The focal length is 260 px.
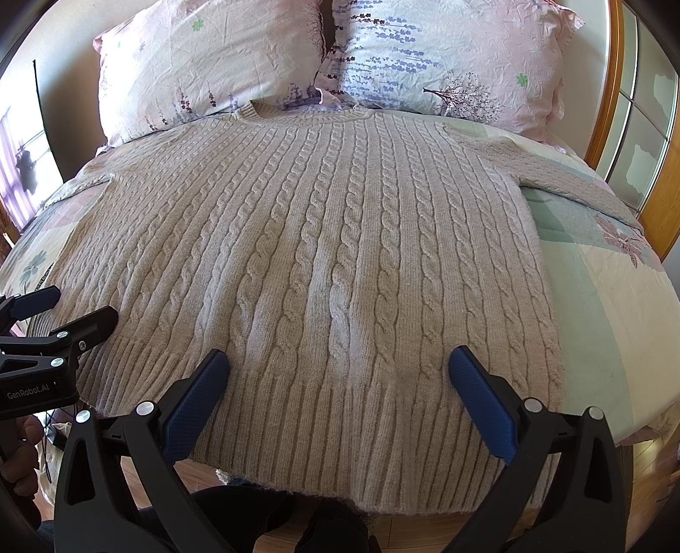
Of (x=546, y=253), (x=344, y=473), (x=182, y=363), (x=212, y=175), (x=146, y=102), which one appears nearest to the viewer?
(x=344, y=473)

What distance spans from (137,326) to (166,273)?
1.55 inches

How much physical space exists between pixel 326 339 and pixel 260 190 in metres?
0.136

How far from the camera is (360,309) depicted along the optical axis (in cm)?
12.7

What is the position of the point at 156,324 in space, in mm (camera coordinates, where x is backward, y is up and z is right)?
(-118, -26, -101)

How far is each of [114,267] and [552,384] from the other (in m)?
0.283

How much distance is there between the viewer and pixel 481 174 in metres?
0.221

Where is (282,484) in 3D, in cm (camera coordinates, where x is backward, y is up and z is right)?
(-7.7, -8.0, -2.2)

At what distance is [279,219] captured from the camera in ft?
0.560

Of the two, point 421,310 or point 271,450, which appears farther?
point 421,310

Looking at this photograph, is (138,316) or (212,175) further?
(212,175)

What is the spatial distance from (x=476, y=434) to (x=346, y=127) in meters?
0.326

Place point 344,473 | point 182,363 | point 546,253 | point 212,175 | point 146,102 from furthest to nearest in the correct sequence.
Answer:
point 146,102, point 212,175, point 546,253, point 182,363, point 344,473

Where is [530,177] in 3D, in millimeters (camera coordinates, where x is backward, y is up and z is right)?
(-233, 115, 222)

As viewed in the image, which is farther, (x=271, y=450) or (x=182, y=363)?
(x=182, y=363)

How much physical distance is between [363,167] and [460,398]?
19.4cm

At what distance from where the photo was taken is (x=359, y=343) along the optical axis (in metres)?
0.116

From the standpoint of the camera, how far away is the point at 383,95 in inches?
14.26

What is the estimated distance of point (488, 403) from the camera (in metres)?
0.072

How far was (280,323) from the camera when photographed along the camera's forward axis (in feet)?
0.403

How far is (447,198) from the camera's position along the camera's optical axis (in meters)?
0.192

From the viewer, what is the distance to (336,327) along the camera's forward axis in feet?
0.400

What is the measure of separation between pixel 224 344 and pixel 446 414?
0.105 m
